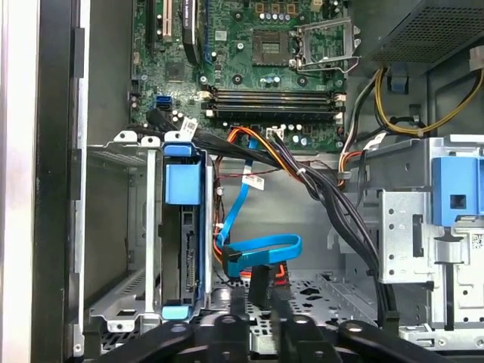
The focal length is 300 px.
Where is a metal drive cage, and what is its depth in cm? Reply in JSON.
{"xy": [151, 227], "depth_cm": 19.8}
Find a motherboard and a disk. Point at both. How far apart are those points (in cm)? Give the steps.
Motherboard: at (257, 61), depth ≈ 34.2 cm
Disk: at (190, 253), depth ≈ 20.2 cm
Gap across the image ≈ 19.5 cm
Depth gap = 34.2 - 20.2 = 14.0 cm
Distance = √(gap across the image² + depth gap²) = √(19.5² + 14.0²) = 24.0 cm
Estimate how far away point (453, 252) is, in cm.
19.4
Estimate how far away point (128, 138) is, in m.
0.195
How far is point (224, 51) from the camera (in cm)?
34.3
